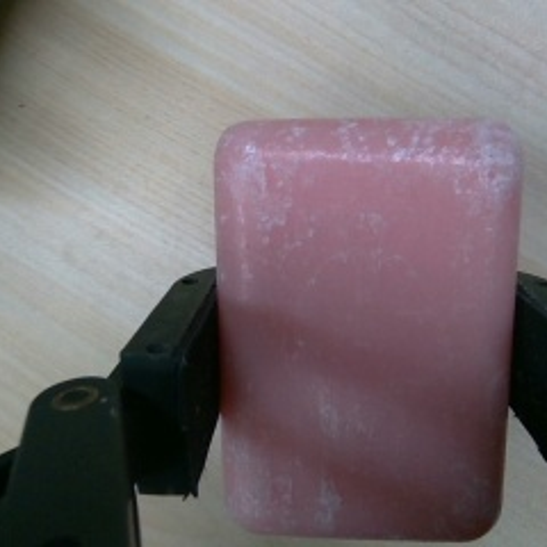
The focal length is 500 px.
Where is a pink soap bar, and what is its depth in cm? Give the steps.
Location: (368, 206)
Edge pixels: (222, 330), (511, 330)
Span in pixels = 511 - 222 = 289 px
Actual span ≈ 4.8 cm
Distance from the camera = focal length · actual span / span in pixels = 500 · 4.8 / 289 = 8.3 cm
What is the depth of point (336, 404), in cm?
8.2
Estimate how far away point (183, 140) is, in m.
0.151
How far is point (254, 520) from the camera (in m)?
0.088
